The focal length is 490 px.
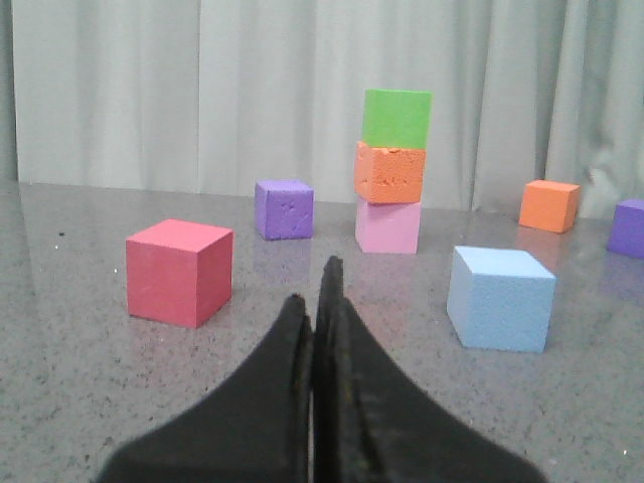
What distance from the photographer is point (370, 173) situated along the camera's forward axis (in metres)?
0.53

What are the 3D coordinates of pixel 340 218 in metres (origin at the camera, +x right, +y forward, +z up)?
(0.025, 0.702, 0.000)

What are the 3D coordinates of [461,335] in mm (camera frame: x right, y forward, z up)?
(105, 375, -88)

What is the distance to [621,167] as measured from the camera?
771 mm

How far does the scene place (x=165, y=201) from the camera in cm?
74.0

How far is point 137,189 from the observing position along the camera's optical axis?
0.80 meters

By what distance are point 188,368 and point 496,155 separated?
60.1 centimetres

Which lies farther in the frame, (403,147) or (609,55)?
(609,55)

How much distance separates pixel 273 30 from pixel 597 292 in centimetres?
55.8

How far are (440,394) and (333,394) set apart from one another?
0.25 metres

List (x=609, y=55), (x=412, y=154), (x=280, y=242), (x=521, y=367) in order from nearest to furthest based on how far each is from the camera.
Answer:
1. (x=521, y=367)
2. (x=412, y=154)
3. (x=280, y=242)
4. (x=609, y=55)

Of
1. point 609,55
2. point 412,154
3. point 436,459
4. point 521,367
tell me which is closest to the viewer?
point 436,459

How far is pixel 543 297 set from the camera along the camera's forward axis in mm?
356

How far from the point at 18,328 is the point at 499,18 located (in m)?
0.70

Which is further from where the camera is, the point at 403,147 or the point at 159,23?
the point at 159,23

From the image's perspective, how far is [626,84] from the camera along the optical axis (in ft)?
2.42

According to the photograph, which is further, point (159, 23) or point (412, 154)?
point (159, 23)

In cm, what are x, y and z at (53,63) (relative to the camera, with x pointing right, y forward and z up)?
(-41.5, 76.7, 23.9)

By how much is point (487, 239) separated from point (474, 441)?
60.9cm

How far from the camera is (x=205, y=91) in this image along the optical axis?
0.76 m

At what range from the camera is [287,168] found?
79.2 centimetres

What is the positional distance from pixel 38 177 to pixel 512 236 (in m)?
0.73

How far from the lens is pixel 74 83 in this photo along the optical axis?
2.537 ft
